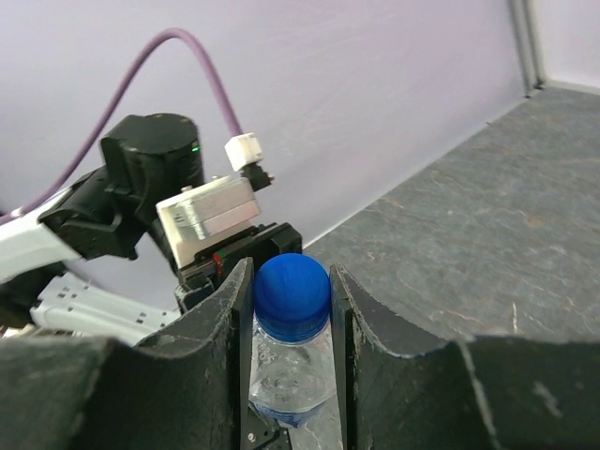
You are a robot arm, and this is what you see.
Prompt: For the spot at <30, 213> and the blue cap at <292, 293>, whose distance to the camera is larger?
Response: The spot at <30, 213>.

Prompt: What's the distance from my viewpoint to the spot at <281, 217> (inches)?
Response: Close to 31.3 inches.

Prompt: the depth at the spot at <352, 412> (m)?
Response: 0.098 metres.

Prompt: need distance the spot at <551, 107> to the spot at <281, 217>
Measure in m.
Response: Around 0.550 metres.

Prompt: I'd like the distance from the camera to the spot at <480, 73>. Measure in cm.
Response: About 74.6 centimetres.

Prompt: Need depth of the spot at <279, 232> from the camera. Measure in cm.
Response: Around 26.5 centimetres.

